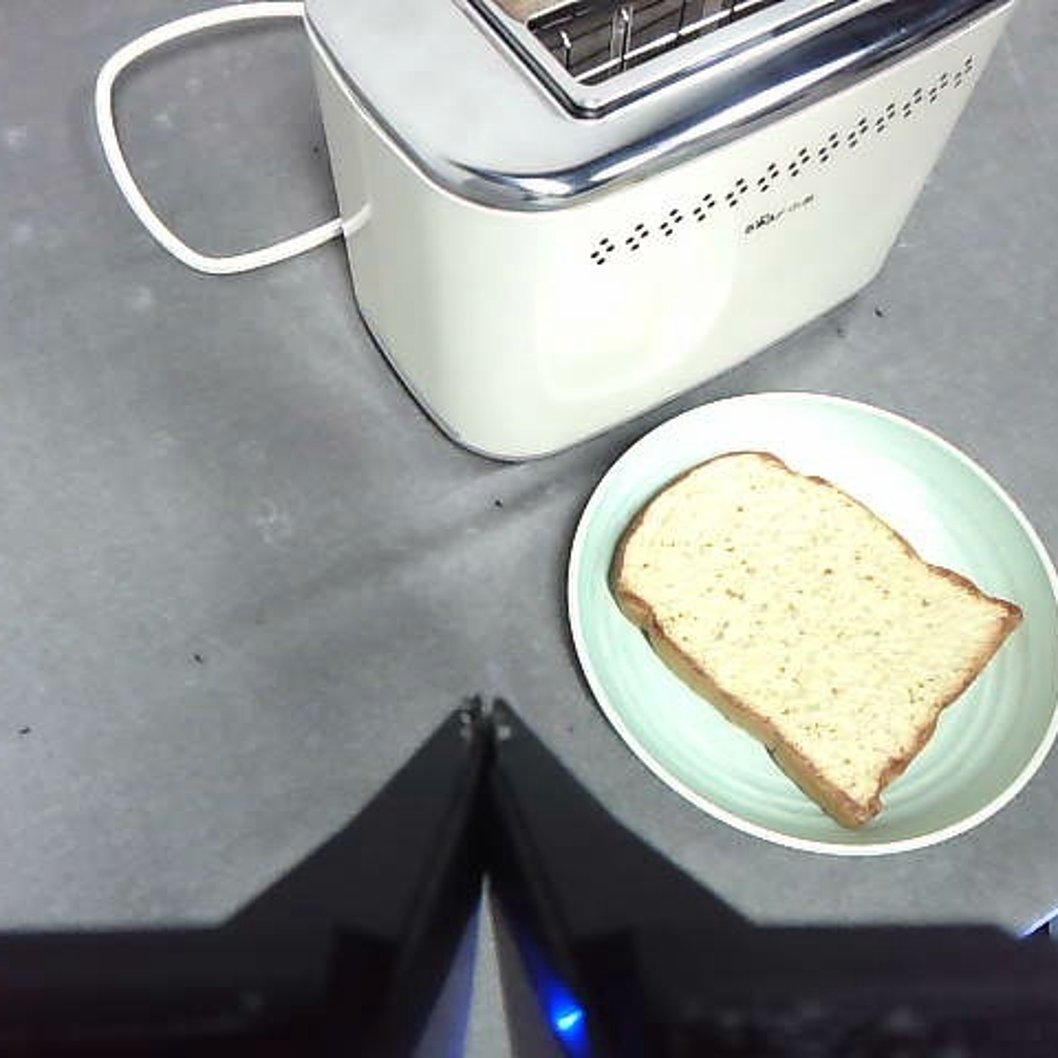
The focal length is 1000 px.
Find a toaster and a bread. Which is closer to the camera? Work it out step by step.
Toaster: pixel (602, 197), depth ≈ 31.0 cm
Bread: pixel (763, 583), depth ≈ 41.1 cm
Compare the depths: 31.0 < 41.1
Closer: toaster
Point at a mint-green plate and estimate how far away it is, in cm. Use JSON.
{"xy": [887, 461], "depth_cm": 45.2}
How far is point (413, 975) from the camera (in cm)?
7.8
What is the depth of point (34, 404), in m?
0.488
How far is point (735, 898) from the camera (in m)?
0.384
